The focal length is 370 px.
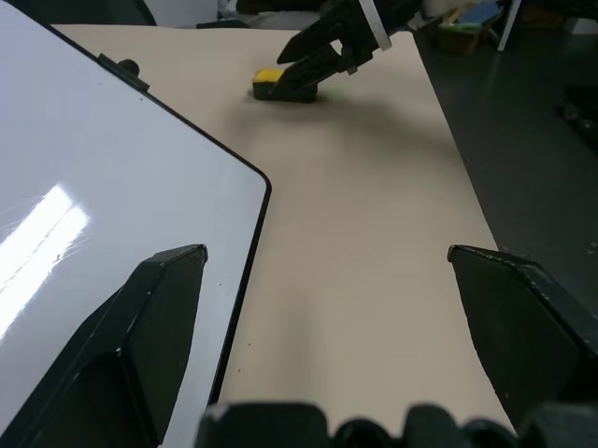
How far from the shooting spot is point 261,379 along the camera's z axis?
170 mm

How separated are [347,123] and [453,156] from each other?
0.334 ft

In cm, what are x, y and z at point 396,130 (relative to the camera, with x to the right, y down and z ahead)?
(9.2, -9.1, 34.9)

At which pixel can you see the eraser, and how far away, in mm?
[271,83], 378 mm

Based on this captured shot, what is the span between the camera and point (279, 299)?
20.2cm

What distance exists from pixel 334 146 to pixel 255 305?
0.577 feet

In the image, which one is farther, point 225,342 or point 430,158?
point 430,158

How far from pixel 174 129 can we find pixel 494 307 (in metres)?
0.210

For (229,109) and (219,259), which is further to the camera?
(229,109)

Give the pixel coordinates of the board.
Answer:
[92,187]

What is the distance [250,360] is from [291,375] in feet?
0.067

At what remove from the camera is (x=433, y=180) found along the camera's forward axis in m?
0.298

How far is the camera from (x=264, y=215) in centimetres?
24.5

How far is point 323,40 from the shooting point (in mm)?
334

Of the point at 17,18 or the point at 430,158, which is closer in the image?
the point at 17,18

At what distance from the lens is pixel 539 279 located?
71 mm

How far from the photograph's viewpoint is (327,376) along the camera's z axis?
0.173 metres

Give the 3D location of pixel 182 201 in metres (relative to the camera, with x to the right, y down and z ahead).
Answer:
(-0.064, -0.014, 0.204)

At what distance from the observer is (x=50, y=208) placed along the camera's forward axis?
0.157m
